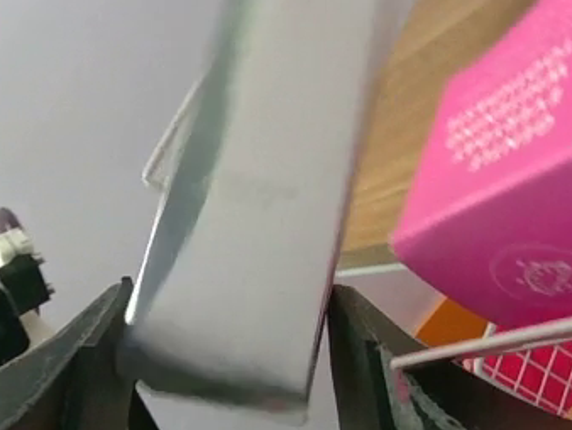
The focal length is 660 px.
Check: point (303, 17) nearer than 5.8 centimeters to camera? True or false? False.
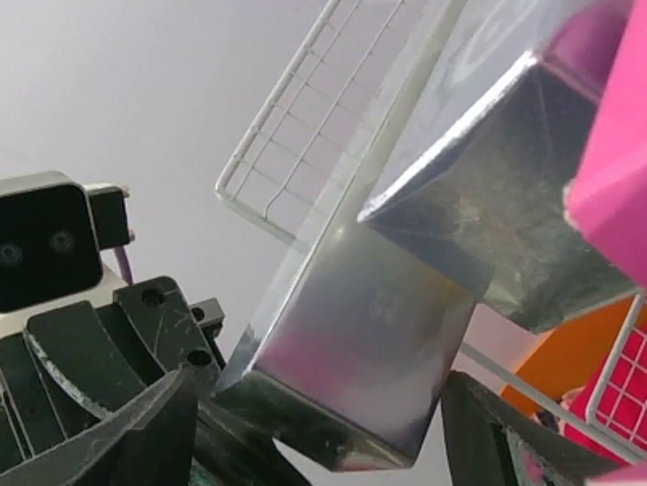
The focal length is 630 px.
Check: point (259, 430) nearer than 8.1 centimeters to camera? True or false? False.
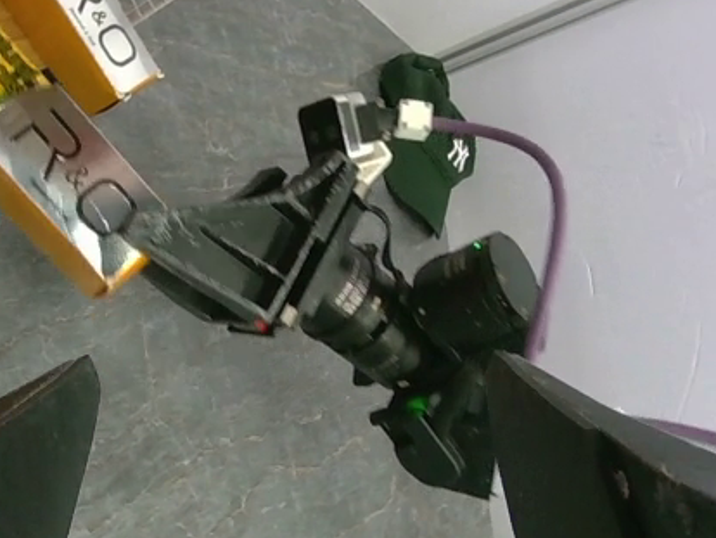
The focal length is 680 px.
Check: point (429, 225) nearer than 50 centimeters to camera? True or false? False.
